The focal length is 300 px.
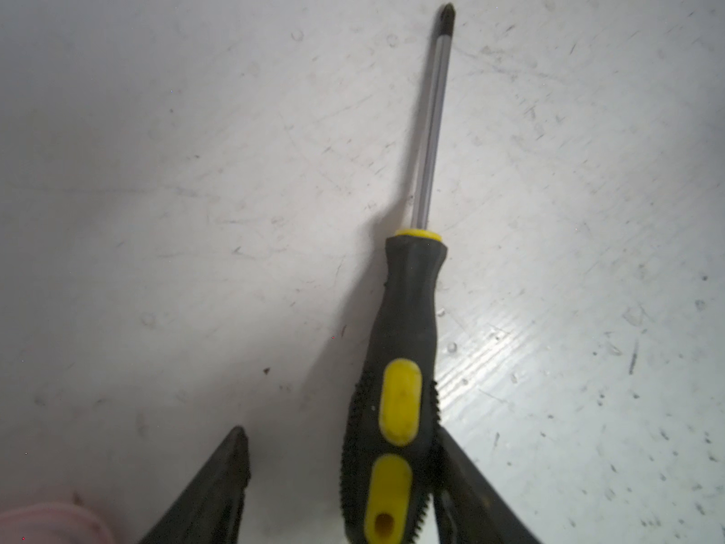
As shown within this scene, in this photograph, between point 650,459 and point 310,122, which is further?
point 650,459

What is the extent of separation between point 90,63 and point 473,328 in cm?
14.6

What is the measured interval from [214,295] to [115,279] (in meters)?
0.030

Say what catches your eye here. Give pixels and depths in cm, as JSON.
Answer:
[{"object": "screwdriver", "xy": [406, 320], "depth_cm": 8.7}]

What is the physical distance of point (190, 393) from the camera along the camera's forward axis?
92mm

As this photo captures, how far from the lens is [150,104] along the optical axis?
0.292 feet

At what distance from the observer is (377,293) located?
4.01 inches

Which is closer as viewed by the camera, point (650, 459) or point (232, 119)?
point (232, 119)

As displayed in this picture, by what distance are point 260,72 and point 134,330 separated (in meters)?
0.086

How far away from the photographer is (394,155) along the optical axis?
0.335 ft

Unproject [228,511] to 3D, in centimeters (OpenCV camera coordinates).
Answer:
(-3.5, 5.8, 7.8)

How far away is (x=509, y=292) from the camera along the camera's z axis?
110 mm

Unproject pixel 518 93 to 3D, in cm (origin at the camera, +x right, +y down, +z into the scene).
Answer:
(5.3, -5.8, 10.9)

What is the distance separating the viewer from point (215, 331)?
93 mm

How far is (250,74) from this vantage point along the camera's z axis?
94mm

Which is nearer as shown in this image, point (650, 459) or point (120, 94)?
point (120, 94)

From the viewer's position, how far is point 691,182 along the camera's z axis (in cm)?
12.1

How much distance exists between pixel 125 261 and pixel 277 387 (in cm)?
6.0
